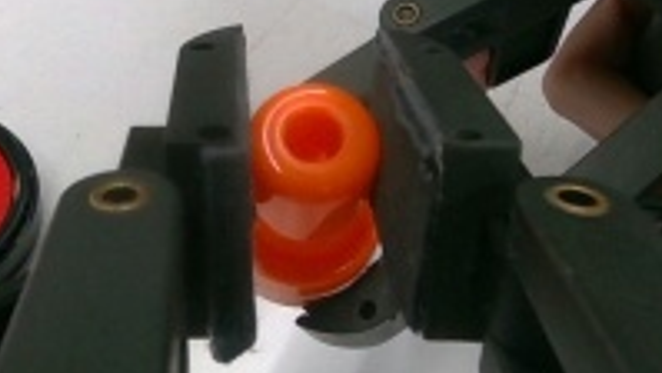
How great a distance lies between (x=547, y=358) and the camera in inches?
3.09

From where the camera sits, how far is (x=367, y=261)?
118 millimetres

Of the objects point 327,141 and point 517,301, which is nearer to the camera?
point 517,301

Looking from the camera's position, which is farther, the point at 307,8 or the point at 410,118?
the point at 307,8

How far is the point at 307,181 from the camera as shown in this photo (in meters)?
0.10

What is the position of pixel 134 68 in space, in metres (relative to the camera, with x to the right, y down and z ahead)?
(-0.069, -0.041, 0.246)

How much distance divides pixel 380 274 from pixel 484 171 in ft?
0.14

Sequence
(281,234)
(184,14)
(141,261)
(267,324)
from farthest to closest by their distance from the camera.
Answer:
(184,14), (267,324), (281,234), (141,261)

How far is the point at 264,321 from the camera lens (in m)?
0.20

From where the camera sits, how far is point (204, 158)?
0.269 ft

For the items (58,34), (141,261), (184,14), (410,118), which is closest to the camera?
(141,261)

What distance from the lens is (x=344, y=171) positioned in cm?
10.5

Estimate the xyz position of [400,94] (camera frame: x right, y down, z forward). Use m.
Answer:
(0.009, -0.012, 0.097)

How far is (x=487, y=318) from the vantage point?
8.9 centimetres

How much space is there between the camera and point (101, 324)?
59mm

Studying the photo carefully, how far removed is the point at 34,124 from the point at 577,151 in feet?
0.61

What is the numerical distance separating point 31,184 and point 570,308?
0.17 metres

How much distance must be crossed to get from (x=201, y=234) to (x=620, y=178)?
71 millimetres

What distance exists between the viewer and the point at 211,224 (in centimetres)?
8.5

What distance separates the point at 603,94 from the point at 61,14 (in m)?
0.18

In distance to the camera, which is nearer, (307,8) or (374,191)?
(374,191)

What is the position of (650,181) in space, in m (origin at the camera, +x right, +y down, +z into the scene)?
(0.050, -0.001, 0.119)

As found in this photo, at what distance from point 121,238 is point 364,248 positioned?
53 mm
